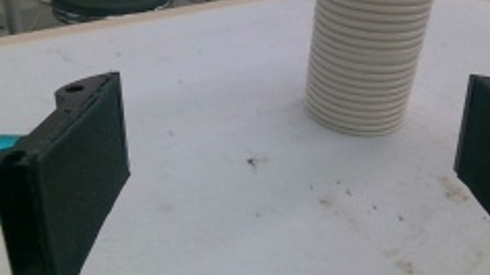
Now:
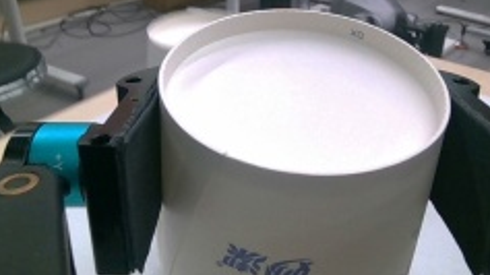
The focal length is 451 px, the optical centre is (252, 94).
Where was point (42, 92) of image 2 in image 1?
hidden
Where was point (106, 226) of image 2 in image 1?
on the gripper
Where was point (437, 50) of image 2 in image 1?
out of view
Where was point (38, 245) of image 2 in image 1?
on the gripper
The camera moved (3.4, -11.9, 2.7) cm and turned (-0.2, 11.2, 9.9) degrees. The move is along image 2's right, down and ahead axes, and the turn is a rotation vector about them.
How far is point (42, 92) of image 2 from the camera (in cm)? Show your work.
In image 1: hidden, so can't triangulate
Depth by eye: about 185.4 cm
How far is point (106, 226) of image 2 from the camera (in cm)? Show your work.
In image 1: it moves with the camera, so can't triangulate
Depth by eye: about 7.9 cm
